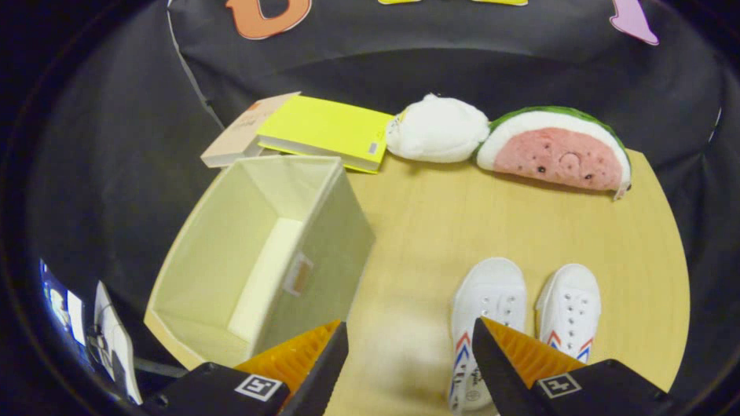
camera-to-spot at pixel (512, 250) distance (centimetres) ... 32.0
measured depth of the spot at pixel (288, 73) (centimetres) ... 62.4
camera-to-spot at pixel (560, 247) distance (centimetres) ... 29.7
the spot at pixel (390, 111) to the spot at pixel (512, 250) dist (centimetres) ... 54.5
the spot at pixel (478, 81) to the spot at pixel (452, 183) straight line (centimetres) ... 35.3
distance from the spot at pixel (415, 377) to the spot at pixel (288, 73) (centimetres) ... 85.6
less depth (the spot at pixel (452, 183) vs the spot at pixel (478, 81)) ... spot at pixel (452, 183)
